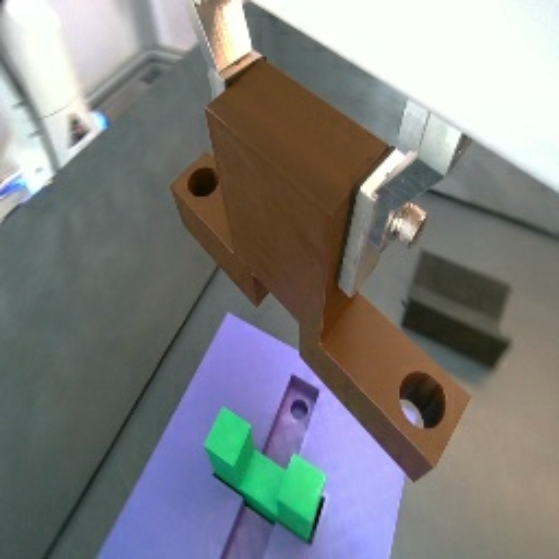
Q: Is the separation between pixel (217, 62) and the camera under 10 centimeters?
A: no
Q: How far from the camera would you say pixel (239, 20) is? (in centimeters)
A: 14.3 centimeters
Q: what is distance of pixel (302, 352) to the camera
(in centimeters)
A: 20.2 centimeters
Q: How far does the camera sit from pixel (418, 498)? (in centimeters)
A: 36.4 centimeters
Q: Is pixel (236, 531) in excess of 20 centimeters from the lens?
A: yes
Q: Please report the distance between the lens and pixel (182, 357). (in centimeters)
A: 45.9 centimeters
